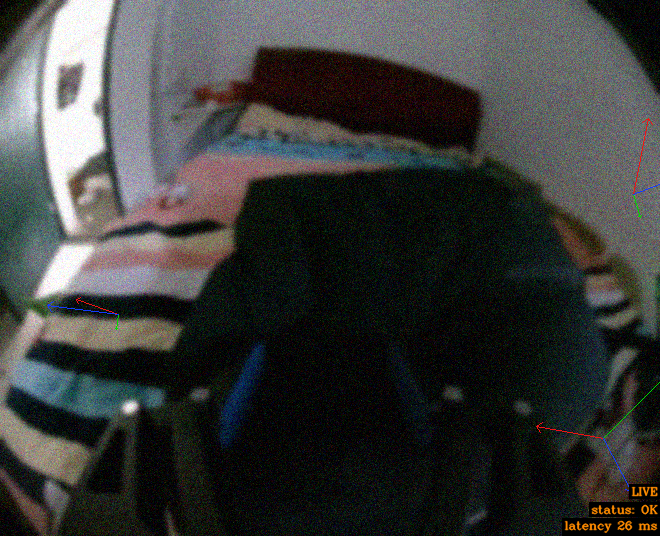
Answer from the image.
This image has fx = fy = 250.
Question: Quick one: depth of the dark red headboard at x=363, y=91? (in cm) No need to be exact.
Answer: ~115 cm

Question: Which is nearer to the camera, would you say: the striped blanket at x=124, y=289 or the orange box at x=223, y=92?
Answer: the striped blanket

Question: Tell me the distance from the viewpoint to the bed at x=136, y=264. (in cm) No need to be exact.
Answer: ~28 cm

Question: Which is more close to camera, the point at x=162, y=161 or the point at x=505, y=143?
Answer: the point at x=162, y=161

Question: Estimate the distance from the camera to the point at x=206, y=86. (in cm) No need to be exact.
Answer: ~96 cm

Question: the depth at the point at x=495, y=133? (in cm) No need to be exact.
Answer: ~115 cm

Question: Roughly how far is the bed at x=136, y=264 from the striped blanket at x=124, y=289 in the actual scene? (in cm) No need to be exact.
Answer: ~5 cm

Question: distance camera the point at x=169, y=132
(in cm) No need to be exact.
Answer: ~89 cm

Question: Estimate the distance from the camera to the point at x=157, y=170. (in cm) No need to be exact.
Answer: ~89 cm

